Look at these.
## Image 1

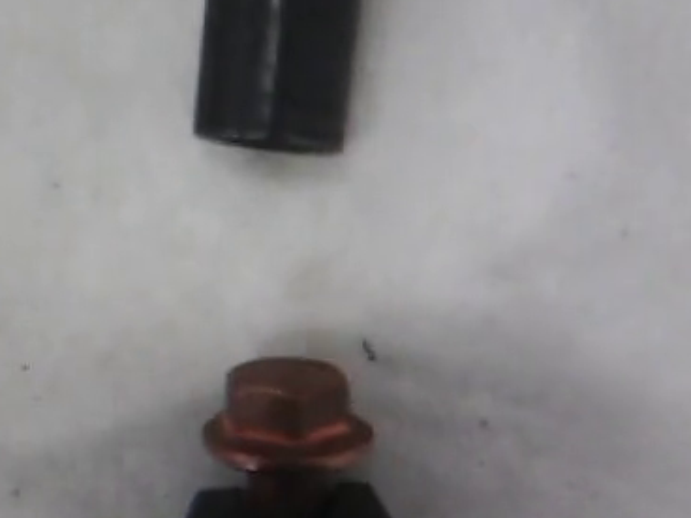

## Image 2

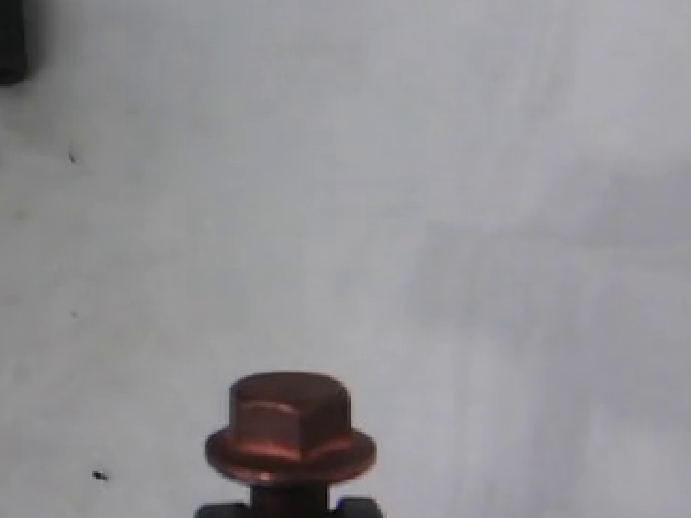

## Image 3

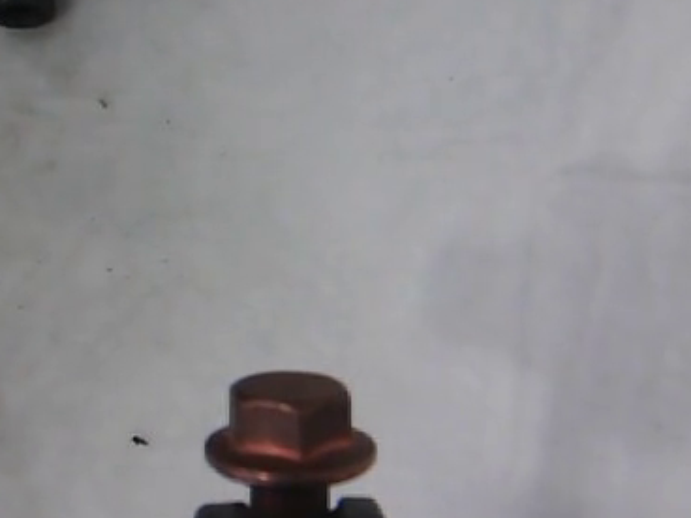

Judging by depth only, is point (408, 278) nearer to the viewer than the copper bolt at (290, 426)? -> No.
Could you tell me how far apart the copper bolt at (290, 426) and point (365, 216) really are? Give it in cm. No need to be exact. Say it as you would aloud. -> Twelve centimetres.
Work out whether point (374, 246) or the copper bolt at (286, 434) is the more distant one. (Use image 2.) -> Point (374, 246).
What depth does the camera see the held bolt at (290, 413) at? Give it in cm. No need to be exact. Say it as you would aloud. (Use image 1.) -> Ten centimetres.
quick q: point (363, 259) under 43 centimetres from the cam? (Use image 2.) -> Yes.
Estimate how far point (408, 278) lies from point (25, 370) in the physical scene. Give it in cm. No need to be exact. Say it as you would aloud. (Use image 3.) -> Ten centimetres.
